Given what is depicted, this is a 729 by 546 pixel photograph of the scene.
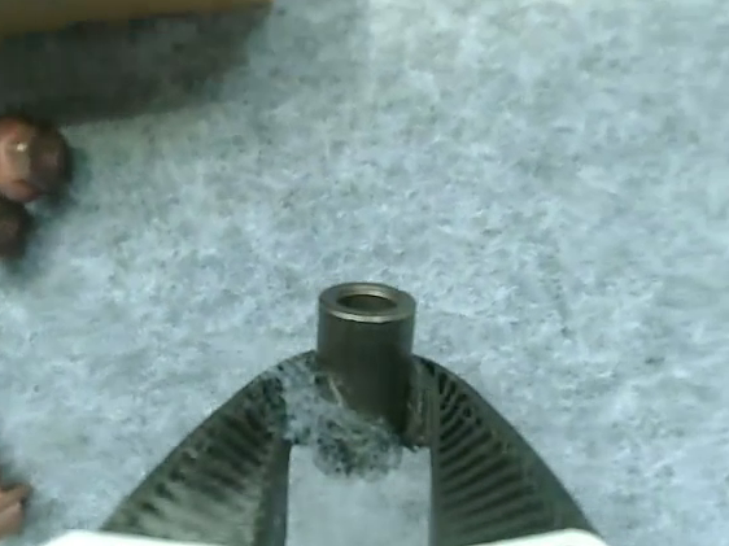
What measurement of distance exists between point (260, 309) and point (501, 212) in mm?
65

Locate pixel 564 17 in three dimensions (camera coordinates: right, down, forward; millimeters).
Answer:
(47, -59, 133)

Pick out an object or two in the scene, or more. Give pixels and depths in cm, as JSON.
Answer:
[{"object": "dark sleeve", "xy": [365, 337], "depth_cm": 10.3}, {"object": "grey carpet", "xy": [586, 143], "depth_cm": 13.6}]

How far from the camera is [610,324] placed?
140 millimetres

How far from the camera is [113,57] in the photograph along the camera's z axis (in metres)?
0.146

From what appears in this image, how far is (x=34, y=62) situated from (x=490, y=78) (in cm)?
11.3

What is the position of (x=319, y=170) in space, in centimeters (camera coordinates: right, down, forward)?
(-1.1, -2.5, 14.3)

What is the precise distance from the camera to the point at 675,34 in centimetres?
13.1

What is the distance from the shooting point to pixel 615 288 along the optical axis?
0.455ft

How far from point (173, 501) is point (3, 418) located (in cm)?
10.2

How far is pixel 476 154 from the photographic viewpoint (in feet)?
0.456

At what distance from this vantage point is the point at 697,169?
13.4 cm

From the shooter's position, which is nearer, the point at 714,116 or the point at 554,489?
the point at 554,489

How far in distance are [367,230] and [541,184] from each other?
0.142 ft

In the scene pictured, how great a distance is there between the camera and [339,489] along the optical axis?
153 mm

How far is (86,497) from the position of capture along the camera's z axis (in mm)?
160

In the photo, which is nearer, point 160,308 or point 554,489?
point 554,489
